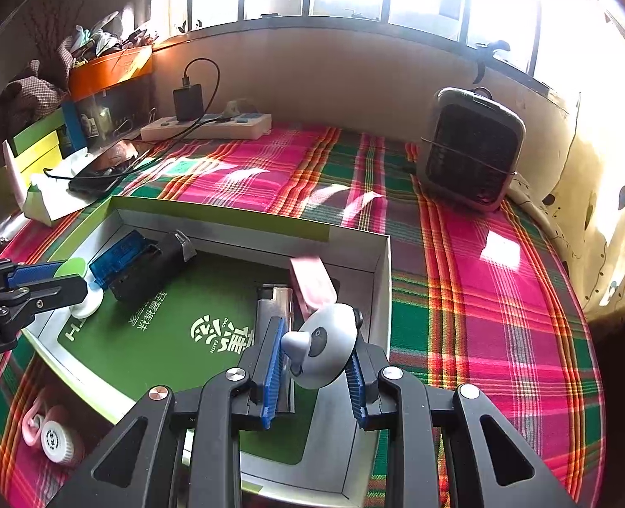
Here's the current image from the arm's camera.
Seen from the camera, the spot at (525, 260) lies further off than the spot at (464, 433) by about 166 mm.
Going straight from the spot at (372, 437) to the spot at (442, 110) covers 292 mm.
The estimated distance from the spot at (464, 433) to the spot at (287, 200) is 231 mm.
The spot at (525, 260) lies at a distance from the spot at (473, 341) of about 154 mm.
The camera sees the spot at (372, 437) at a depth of 80 mm.
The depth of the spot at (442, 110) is 220 mm.
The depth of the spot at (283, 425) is 105 mm.
